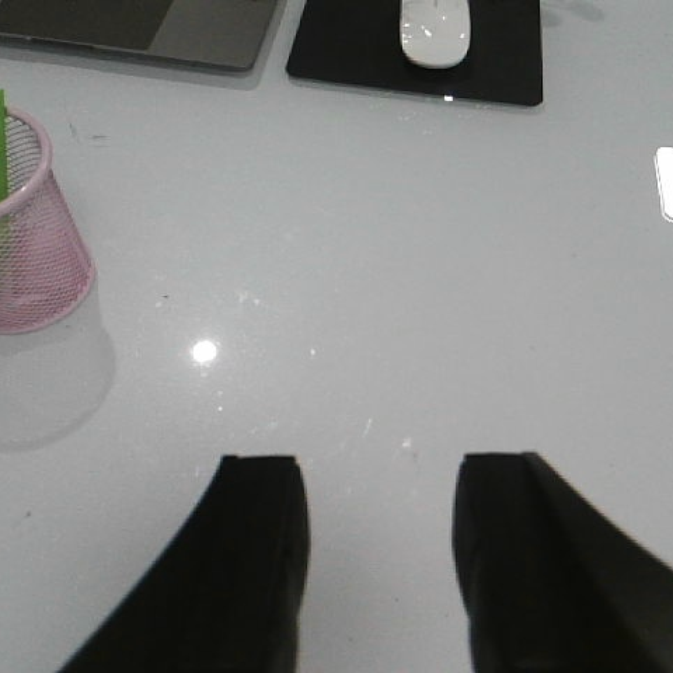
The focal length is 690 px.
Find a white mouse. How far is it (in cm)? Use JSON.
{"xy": [435, 27], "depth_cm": 57.0}
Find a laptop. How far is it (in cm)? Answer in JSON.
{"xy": [215, 34], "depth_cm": 57.2}
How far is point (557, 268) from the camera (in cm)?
46.2
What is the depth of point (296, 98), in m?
0.546
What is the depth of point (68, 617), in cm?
32.5
